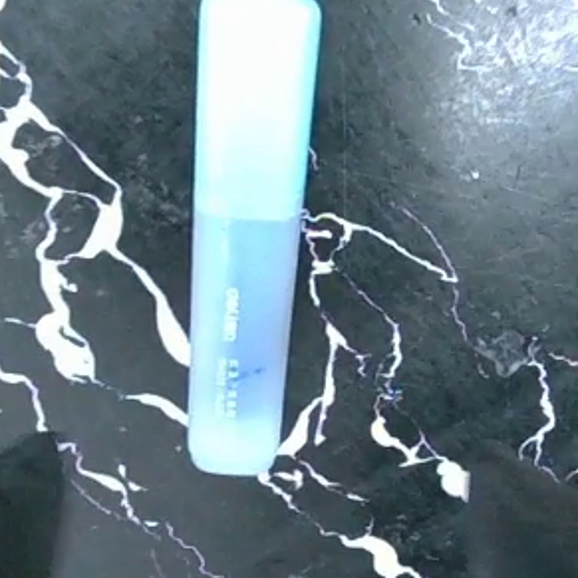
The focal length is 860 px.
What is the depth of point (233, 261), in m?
0.189
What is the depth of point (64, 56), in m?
0.185
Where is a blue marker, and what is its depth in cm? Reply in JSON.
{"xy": [259, 18], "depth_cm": 16.6}
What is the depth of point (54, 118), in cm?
19.1
